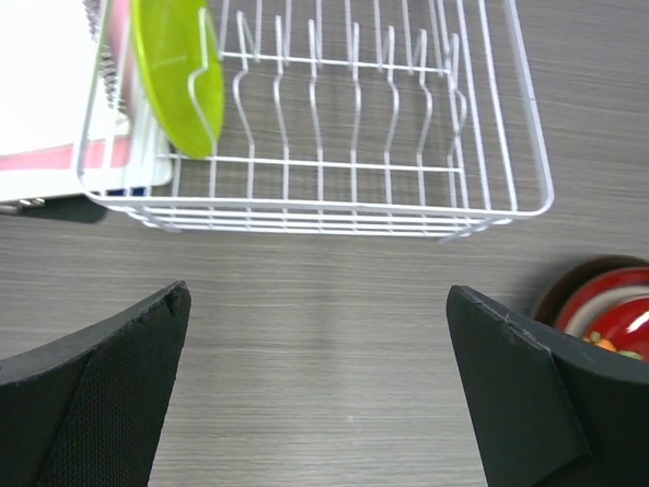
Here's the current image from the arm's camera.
What's the camera's distance to the spot at column 478, row 216, in cm? Answer in JSON.
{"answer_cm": 27.7}
Is the distance from the camera to the spot at column 521, row 407 greater than the distance to the spot at column 142, row 170? Answer in JSON.
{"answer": false}
Distance from camera to the spot at column 134, row 417: does it exceed 20 centimetres? Answer in JSON.
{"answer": false}
For this image, determine the depth of the spot at column 159, row 461. (in cm) Answer in JSON.
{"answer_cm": 30.7}
Checking: how far is the spot at column 406, row 410 from my camera right now, in cm? Answer in JSON.
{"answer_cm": 34.2}
Could you check if the spot at column 308, row 321 is closer to the camera than 73 centimetres? Answer in JSON.
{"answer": true}
how far between the spot at column 521, row 407 and the spot at column 308, row 321
(in cm) Answer in JSON.
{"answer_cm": 26.4}
